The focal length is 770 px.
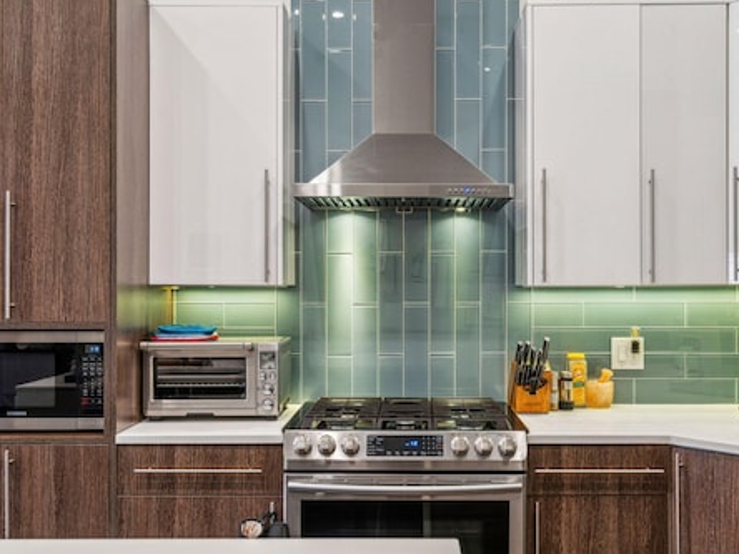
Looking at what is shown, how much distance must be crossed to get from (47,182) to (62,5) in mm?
575

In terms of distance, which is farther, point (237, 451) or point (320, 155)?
point (320, 155)

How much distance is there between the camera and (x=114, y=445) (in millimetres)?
2548

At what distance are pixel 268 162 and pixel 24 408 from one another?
3.91ft

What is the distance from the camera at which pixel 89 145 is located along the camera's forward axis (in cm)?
257

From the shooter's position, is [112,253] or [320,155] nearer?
[112,253]

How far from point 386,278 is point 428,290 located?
0.59ft

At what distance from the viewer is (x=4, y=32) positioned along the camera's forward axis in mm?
2586

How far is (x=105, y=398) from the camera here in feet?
8.46

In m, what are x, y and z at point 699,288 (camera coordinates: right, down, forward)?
(1.35, 0.05, 3.08)

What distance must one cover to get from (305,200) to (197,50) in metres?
0.67

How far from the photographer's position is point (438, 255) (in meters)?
3.17

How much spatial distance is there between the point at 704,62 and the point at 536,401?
139 cm

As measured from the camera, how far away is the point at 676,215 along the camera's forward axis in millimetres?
2751

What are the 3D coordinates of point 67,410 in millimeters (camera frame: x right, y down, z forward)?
(-1010, 447, 2626)

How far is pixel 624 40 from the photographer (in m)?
2.78

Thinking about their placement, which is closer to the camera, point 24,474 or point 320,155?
point 24,474

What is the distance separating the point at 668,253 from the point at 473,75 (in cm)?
108

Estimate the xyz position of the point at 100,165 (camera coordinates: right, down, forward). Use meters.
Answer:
(-0.87, -0.36, 2.57)

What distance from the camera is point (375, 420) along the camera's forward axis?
2675 mm

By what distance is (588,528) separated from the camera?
2.47 meters
